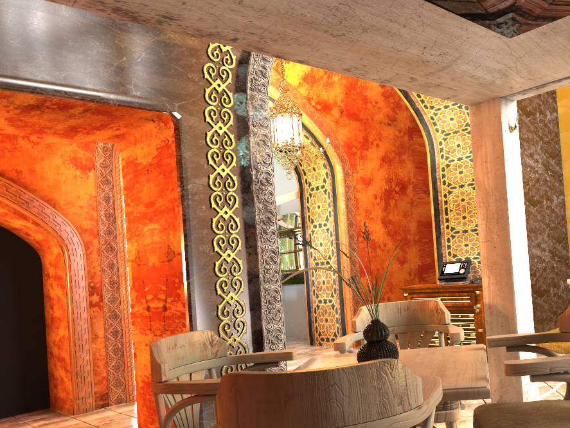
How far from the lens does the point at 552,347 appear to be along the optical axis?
21.9ft

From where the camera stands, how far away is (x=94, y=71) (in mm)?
4220

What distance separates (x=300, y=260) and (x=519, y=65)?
8.68 metres

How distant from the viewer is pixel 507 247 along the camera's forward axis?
11.1ft

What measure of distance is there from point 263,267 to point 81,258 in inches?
129

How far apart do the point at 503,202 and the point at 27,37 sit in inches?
128

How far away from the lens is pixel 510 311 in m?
3.35

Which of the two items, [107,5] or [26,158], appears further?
[26,158]

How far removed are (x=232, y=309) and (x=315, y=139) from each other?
5.52 meters

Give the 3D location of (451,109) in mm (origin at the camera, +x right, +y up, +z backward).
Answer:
(2258, 1461, -7406)

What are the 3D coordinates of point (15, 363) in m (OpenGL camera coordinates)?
(-3.14, -1.83, -7.42)

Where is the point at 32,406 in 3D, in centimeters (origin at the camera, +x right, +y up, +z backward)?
(-298, -237, -745)

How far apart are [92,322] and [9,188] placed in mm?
1738

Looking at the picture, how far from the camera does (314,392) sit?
1521 mm

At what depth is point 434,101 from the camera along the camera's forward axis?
7.50 m

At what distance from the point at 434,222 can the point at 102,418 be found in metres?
4.83

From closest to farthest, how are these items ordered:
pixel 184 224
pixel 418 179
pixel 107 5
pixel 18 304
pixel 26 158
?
pixel 107 5 → pixel 184 224 → pixel 26 158 → pixel 18 304 → pixel 418 179

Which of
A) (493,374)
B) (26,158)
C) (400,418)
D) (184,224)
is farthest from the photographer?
(26,158)

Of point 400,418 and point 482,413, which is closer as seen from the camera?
point 400,418

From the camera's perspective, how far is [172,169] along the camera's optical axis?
4582 millimetres

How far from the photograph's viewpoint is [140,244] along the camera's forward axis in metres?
5.08

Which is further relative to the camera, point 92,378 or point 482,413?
point 92,378

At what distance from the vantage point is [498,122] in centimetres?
345
